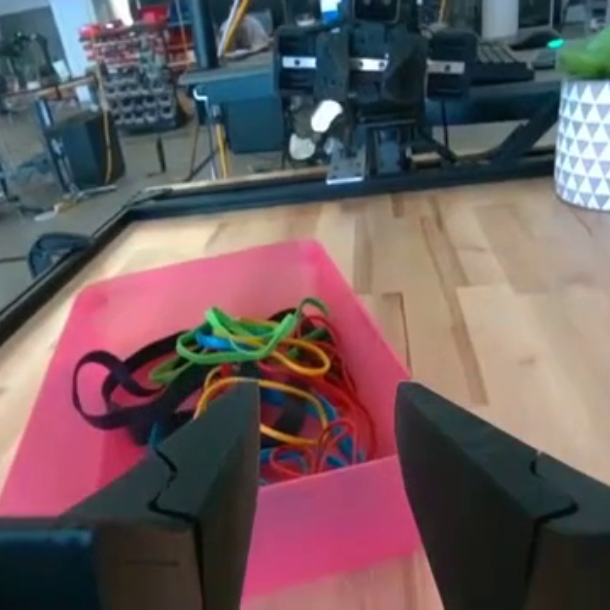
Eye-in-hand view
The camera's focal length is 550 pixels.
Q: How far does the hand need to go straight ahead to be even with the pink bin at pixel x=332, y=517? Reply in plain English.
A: The approach-axis offset between the TCP and the pink bin at pixel x=332, y=517 is 0.091 meters.
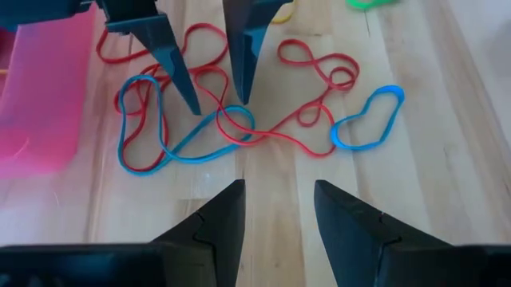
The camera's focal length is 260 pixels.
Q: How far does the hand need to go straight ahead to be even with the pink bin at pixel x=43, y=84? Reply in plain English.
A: The approach-axis offset between the TCP and the pink bin at pixel x=43, y=84 is 0.068 meters.
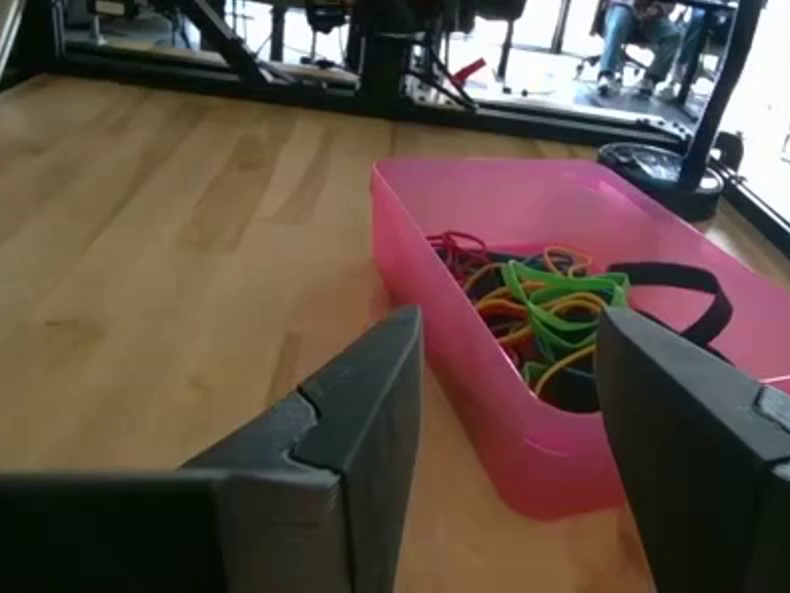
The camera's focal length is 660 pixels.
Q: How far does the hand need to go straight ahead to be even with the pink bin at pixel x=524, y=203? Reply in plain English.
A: The approach-axis offset between the TCP and the pink bin at pixel x=524, y=203 is 0.376 meters.
